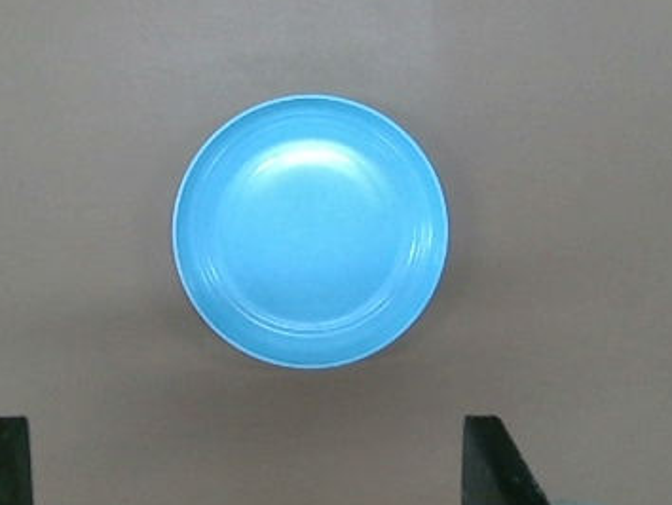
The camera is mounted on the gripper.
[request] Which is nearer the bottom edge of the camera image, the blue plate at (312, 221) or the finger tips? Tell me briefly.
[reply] The finger tips are nearer the bottom of the camera image than the blue plate at (312, 221).
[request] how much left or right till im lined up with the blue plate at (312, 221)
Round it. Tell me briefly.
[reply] Something like 2 centimeters right.
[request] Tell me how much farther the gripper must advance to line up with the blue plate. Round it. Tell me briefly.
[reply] 38 centimeters along the approach axis.
